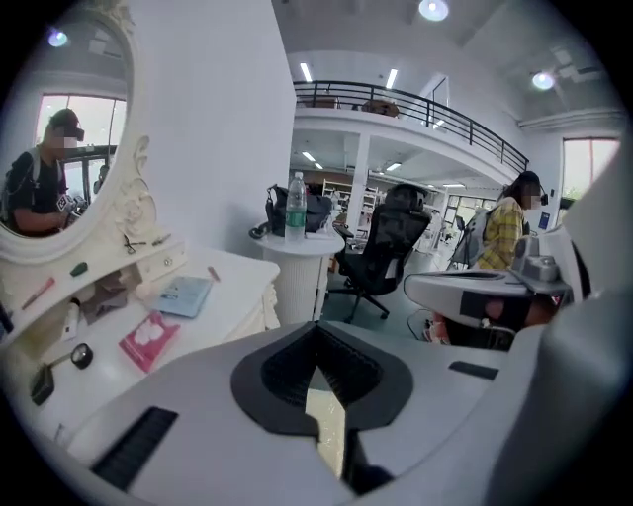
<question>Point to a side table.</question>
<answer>296,245</answer>
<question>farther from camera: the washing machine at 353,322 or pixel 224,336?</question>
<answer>no washing machine visible</answer>
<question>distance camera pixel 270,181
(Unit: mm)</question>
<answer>1176 millimetres</answer>
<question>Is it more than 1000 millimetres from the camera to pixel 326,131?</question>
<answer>yes</answer>
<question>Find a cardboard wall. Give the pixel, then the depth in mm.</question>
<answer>not visible</answer>
